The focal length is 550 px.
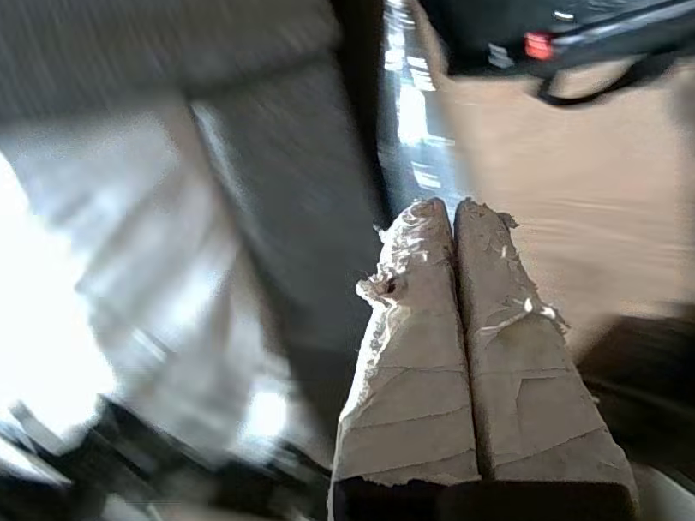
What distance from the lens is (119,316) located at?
2.284 ft

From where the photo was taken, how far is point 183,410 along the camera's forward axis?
2.437ft

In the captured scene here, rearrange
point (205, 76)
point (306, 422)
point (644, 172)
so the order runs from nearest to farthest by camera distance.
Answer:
1. point (644, 172)
2. point (205, 76)
3. point (306, 422)

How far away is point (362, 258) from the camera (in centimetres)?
83.9

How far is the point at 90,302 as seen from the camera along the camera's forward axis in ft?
2.23

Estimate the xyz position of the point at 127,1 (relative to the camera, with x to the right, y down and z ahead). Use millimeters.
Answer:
(-243, -288, 636)

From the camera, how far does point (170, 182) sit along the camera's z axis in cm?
70.9

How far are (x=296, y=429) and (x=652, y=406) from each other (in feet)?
1.64

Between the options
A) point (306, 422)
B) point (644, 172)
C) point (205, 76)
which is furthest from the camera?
point (306, 422)

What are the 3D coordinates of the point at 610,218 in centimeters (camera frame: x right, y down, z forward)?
(30.5, -4.9, 61.6)

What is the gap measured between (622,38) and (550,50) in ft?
0.19

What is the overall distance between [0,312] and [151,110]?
28.3 cm

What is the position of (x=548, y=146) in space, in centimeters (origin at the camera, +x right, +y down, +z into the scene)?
(24.6, -14.1, 65.9)

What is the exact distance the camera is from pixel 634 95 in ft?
1.76

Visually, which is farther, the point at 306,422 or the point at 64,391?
the point at 306,422

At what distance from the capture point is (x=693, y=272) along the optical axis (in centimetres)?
54.8

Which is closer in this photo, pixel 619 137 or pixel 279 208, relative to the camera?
pixel 619 137

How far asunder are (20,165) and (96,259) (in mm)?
126

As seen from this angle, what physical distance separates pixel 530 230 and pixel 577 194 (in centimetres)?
10.1

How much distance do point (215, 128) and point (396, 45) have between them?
28.4 centimetres

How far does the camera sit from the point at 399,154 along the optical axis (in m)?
0.84

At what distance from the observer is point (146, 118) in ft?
2.27
